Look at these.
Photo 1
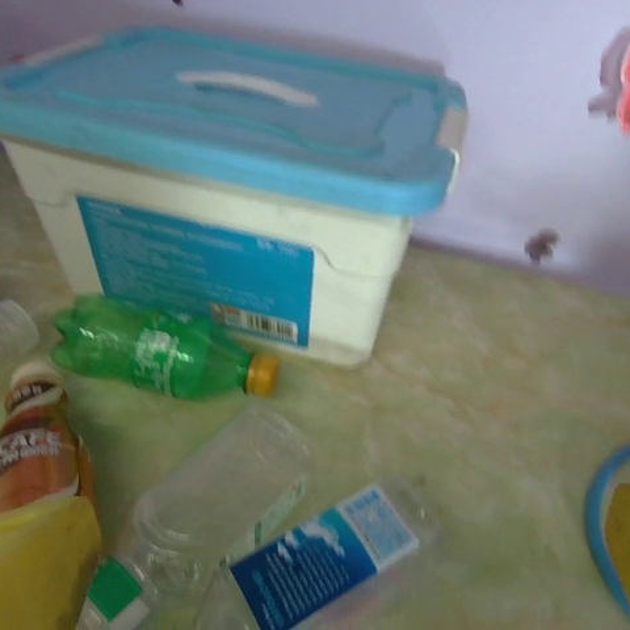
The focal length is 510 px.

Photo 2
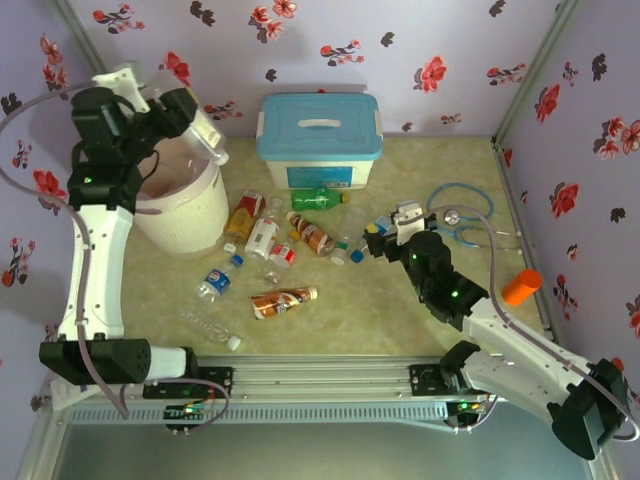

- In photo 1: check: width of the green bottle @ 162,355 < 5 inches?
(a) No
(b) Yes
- (b) Yes
